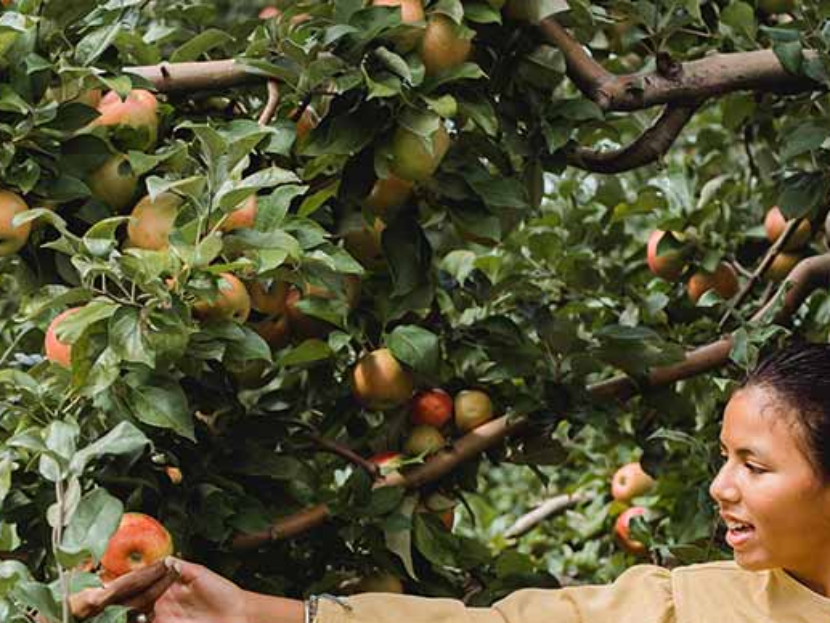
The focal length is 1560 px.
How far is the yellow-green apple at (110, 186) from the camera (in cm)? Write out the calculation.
Endpoints: (93, 198), (130, 163)
Actual size ≈ 5.1 cm
Apparent size = sqrt((130 - 93)^2 + (198 - 163)^2) = 51 px
Distance = focal length * actual size / apparent size = 1560 * 5.1 / 51 = 156.0 cm
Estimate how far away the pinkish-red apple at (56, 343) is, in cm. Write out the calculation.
Endpoints: (68, 308), (63, 366)
Actual size ≈ 5.9 cm
Apparent size = sqrt((68 - 63)^2 + (366 - 308)^2) = 58 px
Distance = focal length * actual size / apparent size = 1560 * 5.9 / 58 = 158.7 cm
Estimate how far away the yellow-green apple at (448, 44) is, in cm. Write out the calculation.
Endpoints: (439, 13), (439, 75)
Actual size ≈ 6.3 cm
Apparent size = 75 - 13 = 62 px
Distance = focal length * actual size / apparent size = 1560 * 6.3 / 62 = 158.5 cm
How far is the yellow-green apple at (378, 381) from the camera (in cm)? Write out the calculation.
Endpoints: (352, 377), (410, 377)
Actual size ≈ 6.8 cm
Apparent size = 410 - 352 = 58 px
Distance = focal length * actual size / apparent size = 1560 * 6.8 / 58 = 182.9 cm
